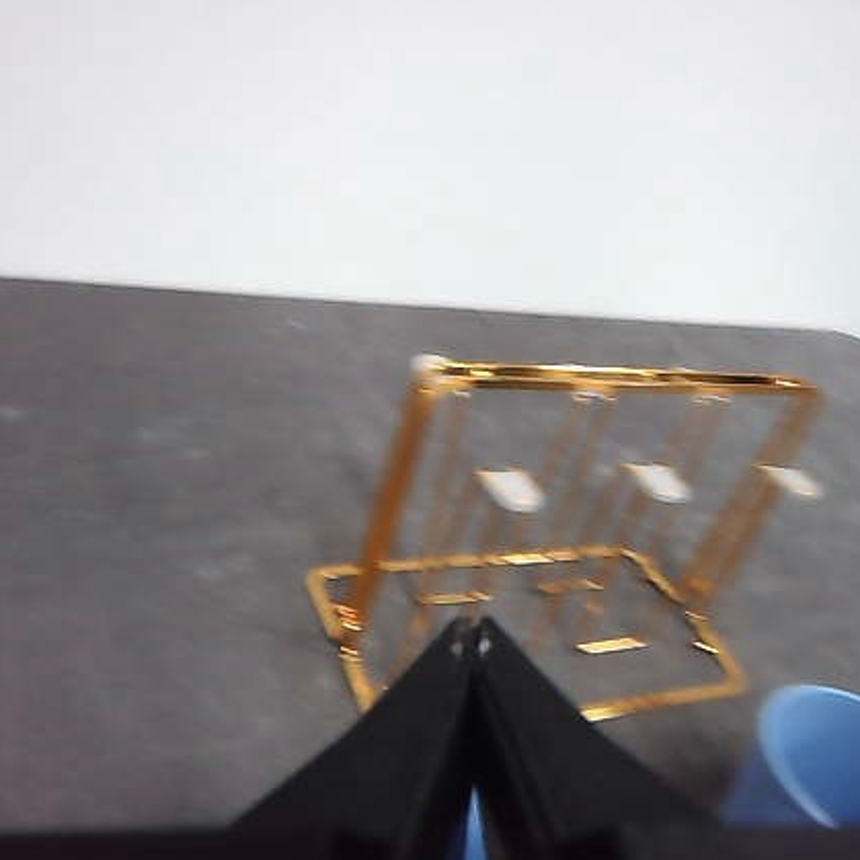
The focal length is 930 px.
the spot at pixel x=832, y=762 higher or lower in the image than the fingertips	lower
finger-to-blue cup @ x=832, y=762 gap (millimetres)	324
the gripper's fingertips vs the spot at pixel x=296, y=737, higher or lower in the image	higher
